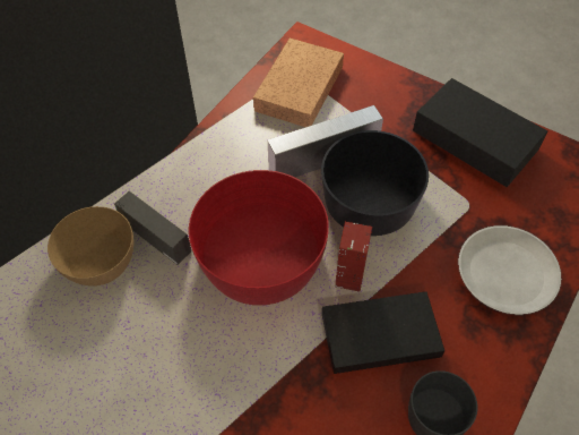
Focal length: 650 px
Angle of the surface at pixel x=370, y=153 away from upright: 8°
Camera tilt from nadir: 34°
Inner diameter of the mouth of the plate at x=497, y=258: 13 centimetres
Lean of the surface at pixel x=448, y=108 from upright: 90°
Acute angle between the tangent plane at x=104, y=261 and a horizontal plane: 0°
